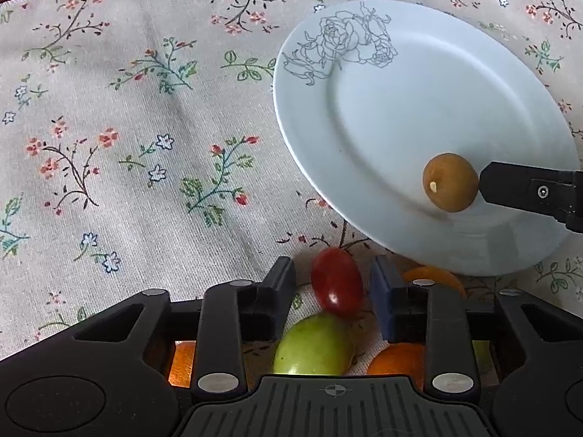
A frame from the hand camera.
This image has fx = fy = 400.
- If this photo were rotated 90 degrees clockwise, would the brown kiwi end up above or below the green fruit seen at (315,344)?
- Below
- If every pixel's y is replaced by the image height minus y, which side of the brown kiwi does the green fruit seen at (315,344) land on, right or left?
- Left
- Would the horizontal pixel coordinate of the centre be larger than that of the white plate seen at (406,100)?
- No
